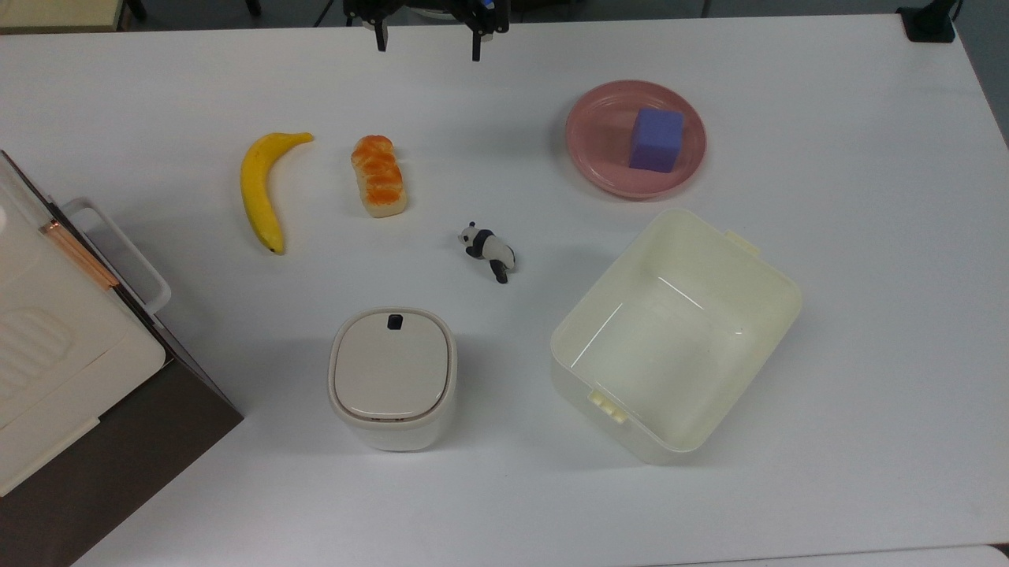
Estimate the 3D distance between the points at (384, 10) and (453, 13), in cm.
6.3
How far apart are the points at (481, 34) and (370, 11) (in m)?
0.102
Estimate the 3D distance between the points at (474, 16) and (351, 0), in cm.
10.9
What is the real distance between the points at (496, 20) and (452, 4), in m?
0.044
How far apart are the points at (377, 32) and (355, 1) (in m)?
0.041
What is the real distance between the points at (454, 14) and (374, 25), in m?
0.085
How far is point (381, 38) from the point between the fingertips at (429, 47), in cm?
4.9
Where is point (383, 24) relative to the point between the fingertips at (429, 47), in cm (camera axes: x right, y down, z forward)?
-4.1, -1.3, -2.5
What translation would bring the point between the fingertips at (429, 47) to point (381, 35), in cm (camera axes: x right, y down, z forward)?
-4.2, -0.3, -2.7
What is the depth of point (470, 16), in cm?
63.1
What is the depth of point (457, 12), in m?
0.624
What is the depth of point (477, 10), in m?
0.654
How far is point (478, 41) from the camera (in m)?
0.671
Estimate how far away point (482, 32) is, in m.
0.651
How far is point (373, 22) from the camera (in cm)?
65.1
